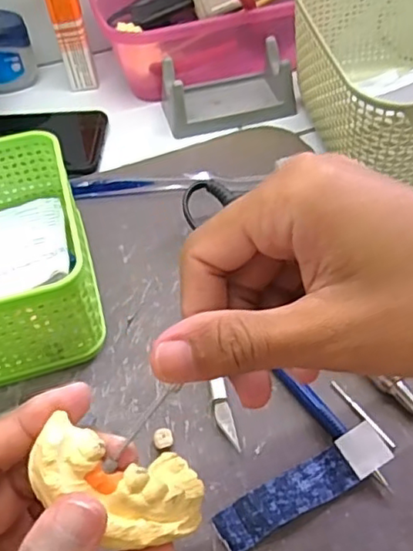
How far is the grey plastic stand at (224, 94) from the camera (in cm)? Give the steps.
Edge pixels: (161, 100), (291, 74)
Physical size ~ 10.1 cm
Apparent size = sqrt((291 - 161)**2 + (100 - 74)**2) = 133 px
Focal length ~ 600 px
Depth = focal length * physical size / apparent size = 600 * 10.1 / 133 = 45.6 cm
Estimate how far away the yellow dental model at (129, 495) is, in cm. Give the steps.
Edge pixels: (28, 459), (199, 523)
Physical size ~ 6.1 cm
Apparent size = sqrt((199 - 28)**2 + (523 - 459)**2) = 183 px
Depth = focal length * physical size / apparent size = 600 * 6.1 / 183 = 20.0 cm
